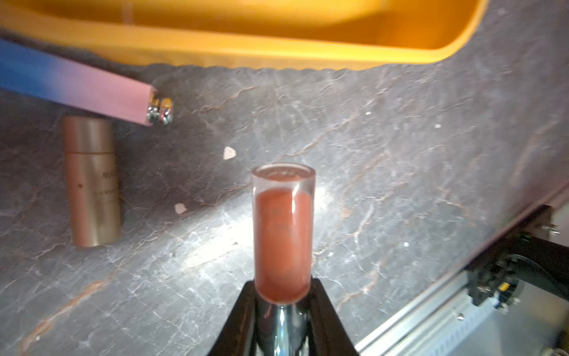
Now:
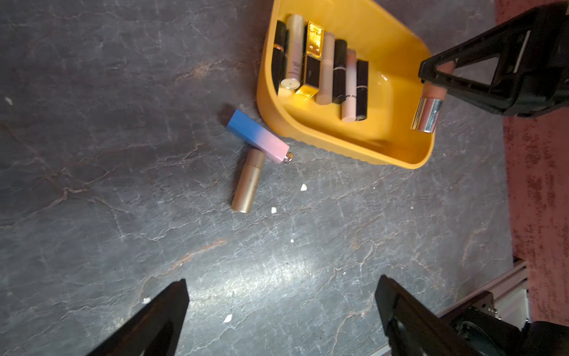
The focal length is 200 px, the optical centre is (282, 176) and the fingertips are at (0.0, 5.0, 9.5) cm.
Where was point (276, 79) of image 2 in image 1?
out of view
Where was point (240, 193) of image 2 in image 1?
[75, 213]
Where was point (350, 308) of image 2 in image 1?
[345, 290]
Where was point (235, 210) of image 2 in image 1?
[81, 245]
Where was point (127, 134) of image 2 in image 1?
out of view
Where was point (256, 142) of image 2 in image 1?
[59, 101]
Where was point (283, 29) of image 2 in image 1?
out of view
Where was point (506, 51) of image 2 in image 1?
out of view
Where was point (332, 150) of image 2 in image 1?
[266, 65]
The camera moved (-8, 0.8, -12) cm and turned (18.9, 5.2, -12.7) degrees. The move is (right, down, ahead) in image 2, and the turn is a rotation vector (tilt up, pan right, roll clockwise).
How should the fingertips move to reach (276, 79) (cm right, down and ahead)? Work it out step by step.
In image 1: out of view, so can't triangulate
Depth ≈ 22.4 cm
Right of the camera ≈ -0.7 cm
Down from the camera ≈ -10.2 cm
Offset = (right, down, depth) - fingertips = (-0.7, -10.2, 22.4) - (0.0, 5.0, 9.5) = (-0.7, -15.2, 12.9) cm
Between the fingers? no
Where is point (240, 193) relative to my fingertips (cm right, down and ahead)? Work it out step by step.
In image 1: (75, 213)
Lens distortion: small
Corrected for the turn = (75, 213) rotated by (-18.9, -5.2, 12.7) degrees = (0, 235)
Disparity in x = 0 - 240 = -240 px
Pixels from centre = 0 - 282 = -282 px
Depth = (focal length × move right - pixels from centre × move ahead) / disparity = (200 × (-8) - (-282) × (-12)) / (-240) = (-1600 - 3384) / (-240) = -4984 / (-240) = 20.8 cm
Right of the camera ≈ -4.3 cm
Down from the camera ≈ 1.6 cm
Offset = (right, down, depth) - fingertips = (-4.3, 1.6, 20.8) - (0.0, 5.0, 9.5) = (-4.3, -3.4, 11.3) cm
Between the fingers? no
